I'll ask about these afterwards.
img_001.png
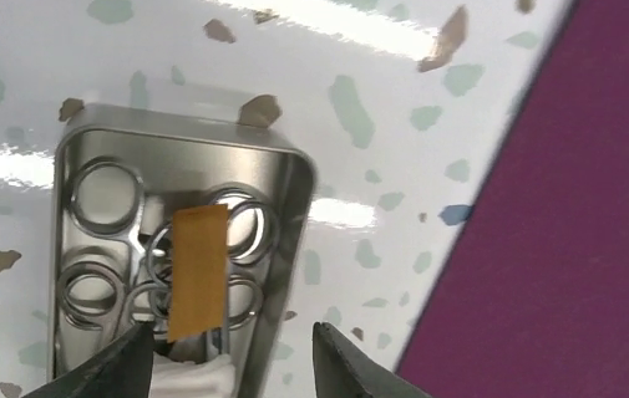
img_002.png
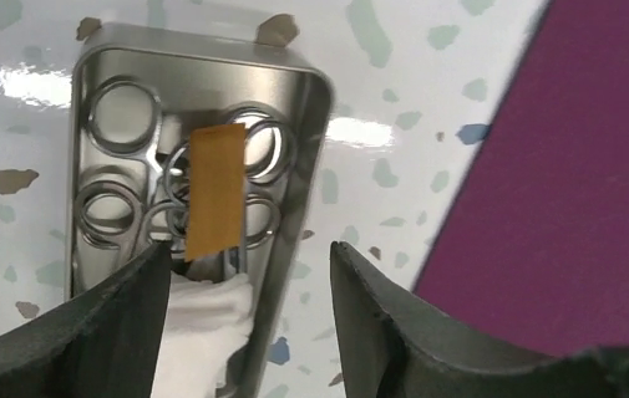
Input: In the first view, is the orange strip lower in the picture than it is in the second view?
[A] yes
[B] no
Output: [A] yes
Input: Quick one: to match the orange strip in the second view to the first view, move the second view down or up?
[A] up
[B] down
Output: [B] down
